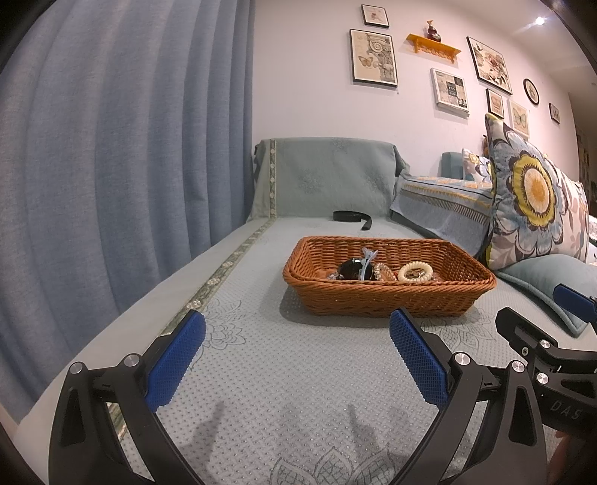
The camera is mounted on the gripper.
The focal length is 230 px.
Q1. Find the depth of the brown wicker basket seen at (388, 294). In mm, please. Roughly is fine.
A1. 247 millimetres

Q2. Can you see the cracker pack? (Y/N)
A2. N

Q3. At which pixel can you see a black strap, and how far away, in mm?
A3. (352, 216), 1073 millimetres

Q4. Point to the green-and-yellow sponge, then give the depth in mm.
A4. not in the image

